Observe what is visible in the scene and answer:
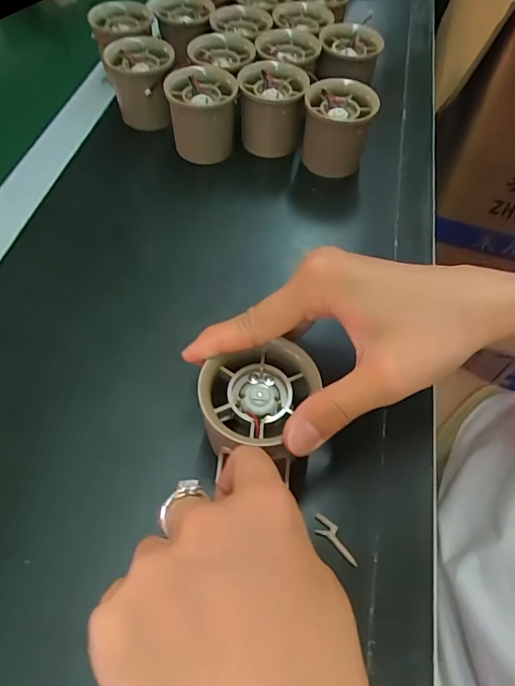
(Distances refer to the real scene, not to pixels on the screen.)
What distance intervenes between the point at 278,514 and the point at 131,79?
1.169ft

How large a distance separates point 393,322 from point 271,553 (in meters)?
0.10

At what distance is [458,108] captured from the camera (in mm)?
412

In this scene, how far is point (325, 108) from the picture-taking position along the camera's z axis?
0.34 m

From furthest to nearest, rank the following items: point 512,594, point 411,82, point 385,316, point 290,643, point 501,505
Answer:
point 411,82
point 501,505
point 512,594
point 385,316
point 290,643

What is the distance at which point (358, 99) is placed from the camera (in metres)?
0.35

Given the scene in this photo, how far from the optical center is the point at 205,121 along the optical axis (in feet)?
1.09

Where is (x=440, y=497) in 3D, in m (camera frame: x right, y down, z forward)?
(0.161, 0.137, 0.383)

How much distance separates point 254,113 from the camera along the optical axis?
343 millimetres

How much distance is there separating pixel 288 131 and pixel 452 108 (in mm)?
178

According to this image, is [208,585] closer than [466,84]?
Yes

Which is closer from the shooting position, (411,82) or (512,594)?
(512,594)

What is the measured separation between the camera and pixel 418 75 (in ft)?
1.90

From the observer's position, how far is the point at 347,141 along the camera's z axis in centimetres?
33.9

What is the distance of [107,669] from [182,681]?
0.074 feet

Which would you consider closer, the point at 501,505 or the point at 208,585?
the point at 208,585

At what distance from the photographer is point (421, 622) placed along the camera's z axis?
26.0 centimetres

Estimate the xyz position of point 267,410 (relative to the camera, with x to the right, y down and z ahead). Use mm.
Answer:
(5, 32, 209)

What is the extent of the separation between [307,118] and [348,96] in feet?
0.14

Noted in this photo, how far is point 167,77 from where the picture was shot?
343 mm

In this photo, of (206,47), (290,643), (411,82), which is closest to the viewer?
(290,643)

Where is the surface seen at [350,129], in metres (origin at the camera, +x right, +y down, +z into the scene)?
(0.069, -0.161, 0.326)

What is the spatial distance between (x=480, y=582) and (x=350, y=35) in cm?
45.5
